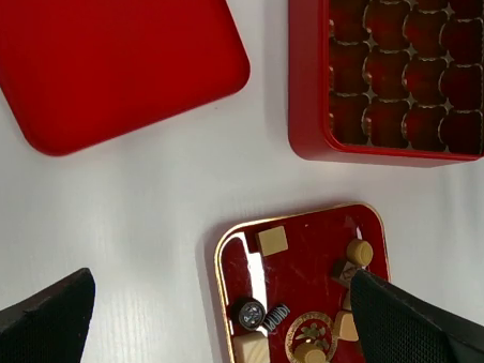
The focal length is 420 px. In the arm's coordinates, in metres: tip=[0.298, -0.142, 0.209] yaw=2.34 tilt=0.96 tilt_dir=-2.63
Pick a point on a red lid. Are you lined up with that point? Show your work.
Red lid: pixel (97, 55)
Going straight down, the gripper lands at: (140, 262)
Gap right in the picture ~ -0.035 m
Gap up in the picture ~ 0.158 m
Picture right, in the arm's axes = (cos(yaw), sin(yaw)) = (cos(2.34), sin(2.34)) = (-0.696, 0.718)
Picture up, in the arm's axes = (-sin(yaw), cos(yaw)) = (-0.718, -0.696)
Move = gap right * picture right + gap up * picture up = -0.035 * (-0.696, 0.718) + 0.158 * (-0.718, -0.696) = (-0.089, -0.135) m
Goal = tip + move = (0.298, -0.142) + (-0.089, -0.135) = (0.209, -0.277) m
Distance to move = sqrt((-0.089)**2 + (-0.135)**2) = 0.162 m
Lined up (within 0.02 m)? 0.162 >= 0.02, so no
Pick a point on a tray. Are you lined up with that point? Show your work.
Tray: pixel (393, 47)
Going straight down, the gripper lands at: (140, 262)
Gap right in the picture ~ 0.205 m
Gap up in the picture ~ 0.184 m
Picture right, in the arm's axes = (cos(yaw), sin(yaw)) = (cos(2.34), sin(2.34)) = (-0.696, 0.718)
Picture up, in the arm's axes = (-sin(yaw), cos(yaw)) = (-0.718, -0.696)
Move = gap right * picture right + gap up * picture up = 0.205 * (-0.696, 0.718) + 0.184 * (-0.718, -0.696) = (-0.275, 0.019) m
Goal = tip + move = (0.298, -0.142) + (-0.275, 0.019) = (0.023, -0.123) m
Distance to move = sqrt((-0.275)**2 + 0.019**2) = 0.276 m
Lined up (within 0.02 m)? 0.276 >= 0.02, so no
